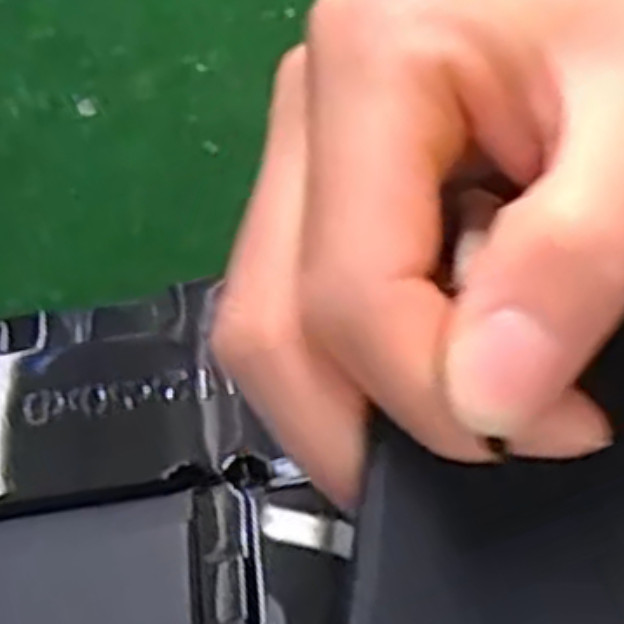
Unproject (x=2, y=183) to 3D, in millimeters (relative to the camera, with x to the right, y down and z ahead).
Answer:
(-88, -38, 339)

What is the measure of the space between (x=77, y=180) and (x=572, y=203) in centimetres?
21.6

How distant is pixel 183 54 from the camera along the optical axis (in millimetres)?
363

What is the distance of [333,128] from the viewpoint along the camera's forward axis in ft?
0.538

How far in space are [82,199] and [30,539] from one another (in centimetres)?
10.9

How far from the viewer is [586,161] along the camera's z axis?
0.498 ft

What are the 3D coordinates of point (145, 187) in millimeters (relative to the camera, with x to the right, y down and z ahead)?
(-48, -37, 336)

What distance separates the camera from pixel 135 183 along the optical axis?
1.106 feet

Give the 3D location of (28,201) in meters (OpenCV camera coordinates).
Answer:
(-0.080, -0.033, 0.336)

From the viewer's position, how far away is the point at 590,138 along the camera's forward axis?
154 mm

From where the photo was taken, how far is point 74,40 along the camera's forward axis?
366mm

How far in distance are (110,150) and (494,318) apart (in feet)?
0.716

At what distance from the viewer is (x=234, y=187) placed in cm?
33.5

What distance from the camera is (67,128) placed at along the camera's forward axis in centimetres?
35.1

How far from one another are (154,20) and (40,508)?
176mm

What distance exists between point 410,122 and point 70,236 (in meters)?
0.187

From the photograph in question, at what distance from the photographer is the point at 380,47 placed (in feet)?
0.541
